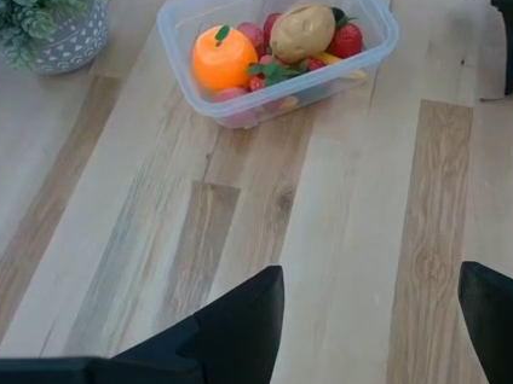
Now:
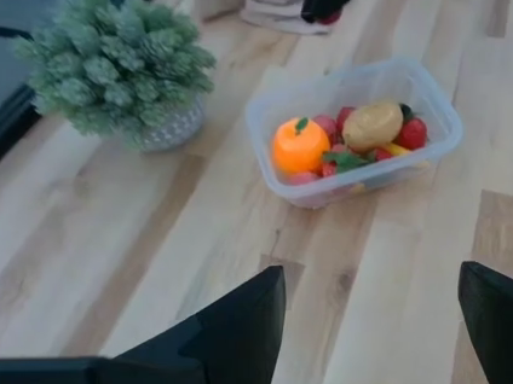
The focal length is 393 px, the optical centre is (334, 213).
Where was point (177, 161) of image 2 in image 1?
[85, 84]
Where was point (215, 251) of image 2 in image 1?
[141, 182]
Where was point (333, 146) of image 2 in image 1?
[260, 58]
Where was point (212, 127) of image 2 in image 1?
[122, 43]
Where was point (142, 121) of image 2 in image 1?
[25, 33]
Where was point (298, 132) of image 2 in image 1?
[219, 42]
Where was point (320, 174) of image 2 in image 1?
[247, 89]
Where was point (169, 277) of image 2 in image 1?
[92, 213]
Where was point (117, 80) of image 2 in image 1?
out of view
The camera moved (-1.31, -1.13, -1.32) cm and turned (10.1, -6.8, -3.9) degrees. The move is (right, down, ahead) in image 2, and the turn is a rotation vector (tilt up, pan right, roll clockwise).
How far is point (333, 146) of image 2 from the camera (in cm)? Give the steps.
Same point in image 1: (260, 58)
Lens distortion: small
With the camera's turn undone = (260, 58) rotated by (-10.1, 6.8, 3.9) degrees = (318, 132)
Disparity in x = 318 - 333 = -15 px
Pixels from centre = 318 - 334 = -16 px
Depth = (focal length × move right - pixels from centre × move ahead) / disparity = (393 × (-1.31) - (-16) × (-1.32)) / (-15) = (-514.83 - 21.12) / (-15) = -535.95 / (-15) = 35.7 cm
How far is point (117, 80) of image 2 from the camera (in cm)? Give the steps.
Same point in image 1: out of view, so can't triangulate
Depth by eye ≈ 31.5 cm
